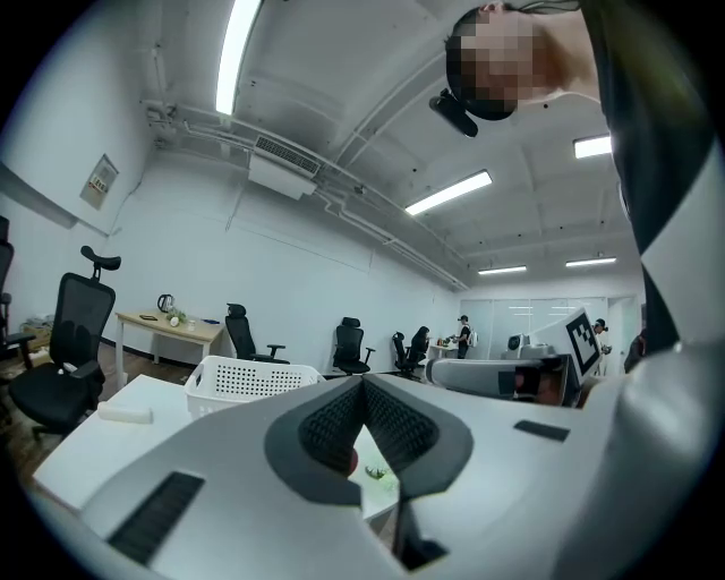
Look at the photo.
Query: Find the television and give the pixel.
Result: No television in view, so I can't say.
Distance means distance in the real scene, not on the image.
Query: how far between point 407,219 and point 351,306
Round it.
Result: 8 feet.
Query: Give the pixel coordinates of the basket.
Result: 245,385
